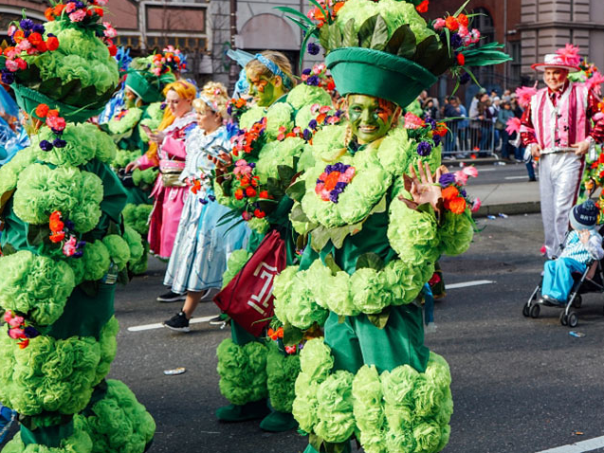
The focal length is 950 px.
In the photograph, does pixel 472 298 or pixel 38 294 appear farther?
pixel 472 298

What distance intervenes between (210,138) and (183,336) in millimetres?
1582

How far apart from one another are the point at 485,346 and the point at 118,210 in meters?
3.54

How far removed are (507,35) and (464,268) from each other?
27.6 m

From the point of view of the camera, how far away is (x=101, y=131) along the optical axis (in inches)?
176

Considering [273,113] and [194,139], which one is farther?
[194,139]

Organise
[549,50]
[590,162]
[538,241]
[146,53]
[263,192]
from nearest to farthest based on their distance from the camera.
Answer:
[263,192] → [590,162] → [538,241] → [146,53] → [549,50]

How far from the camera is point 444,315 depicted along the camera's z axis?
8.06 meters

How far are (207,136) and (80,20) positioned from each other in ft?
9.18

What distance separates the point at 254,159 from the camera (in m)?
5.16

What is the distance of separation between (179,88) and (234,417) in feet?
12.2

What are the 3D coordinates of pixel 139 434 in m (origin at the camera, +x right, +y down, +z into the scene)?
(-0.79, 1.02, 4.65)

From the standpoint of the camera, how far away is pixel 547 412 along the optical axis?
5.54 metres

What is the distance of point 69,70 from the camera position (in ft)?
13.9

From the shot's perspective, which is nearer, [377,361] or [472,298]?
[377,361]

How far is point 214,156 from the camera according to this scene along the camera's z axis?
5361 mm

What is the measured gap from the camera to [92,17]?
14.6 ft

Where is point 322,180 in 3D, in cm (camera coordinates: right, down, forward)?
(8, -18, 366)

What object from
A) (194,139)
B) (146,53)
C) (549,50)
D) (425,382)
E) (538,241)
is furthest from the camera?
(549,50)

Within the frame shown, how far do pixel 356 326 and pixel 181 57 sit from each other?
801 cm

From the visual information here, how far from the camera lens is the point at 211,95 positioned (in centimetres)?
706

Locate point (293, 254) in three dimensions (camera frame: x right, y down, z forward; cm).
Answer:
(-5, 15, 509)

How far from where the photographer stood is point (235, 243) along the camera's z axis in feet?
23.3
